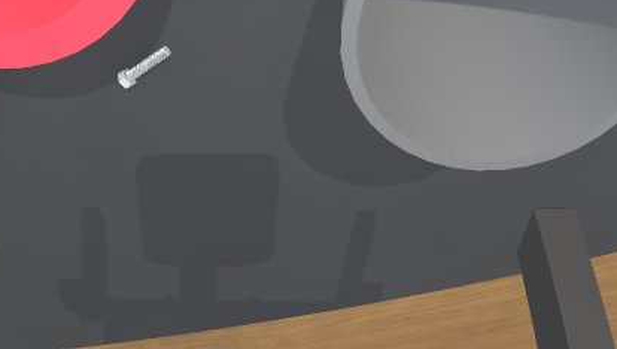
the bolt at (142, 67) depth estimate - 231 mm
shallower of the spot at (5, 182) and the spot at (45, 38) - The spot at (45, 38)
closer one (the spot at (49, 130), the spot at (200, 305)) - The spot at (49, 130)
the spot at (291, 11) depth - 222 mm
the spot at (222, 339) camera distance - 1713 mm
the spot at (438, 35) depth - 172 mm
